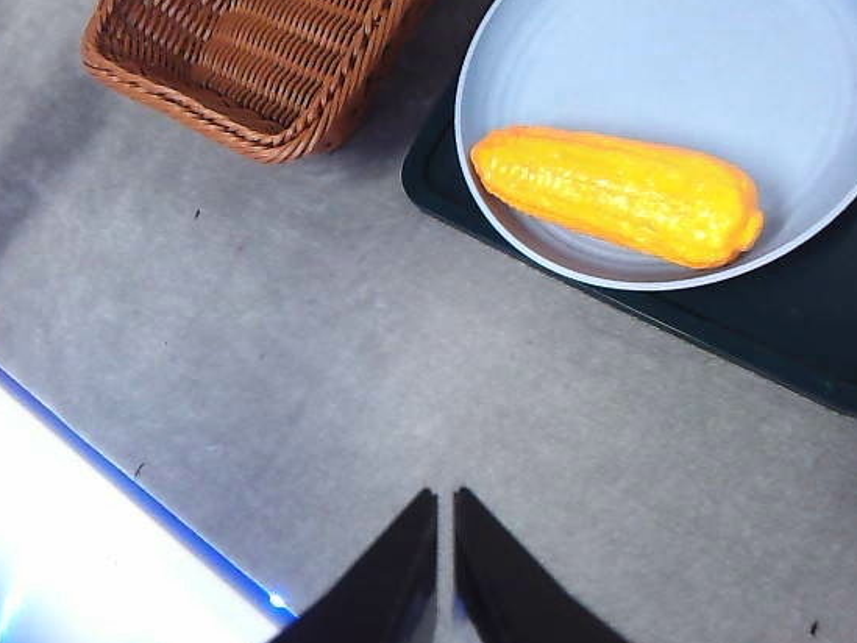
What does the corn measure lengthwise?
13.2 cm
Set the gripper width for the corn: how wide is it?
4.3 cm
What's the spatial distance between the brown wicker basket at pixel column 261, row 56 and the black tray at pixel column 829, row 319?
34.8 cm
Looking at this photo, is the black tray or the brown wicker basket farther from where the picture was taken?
the brown wicker basket
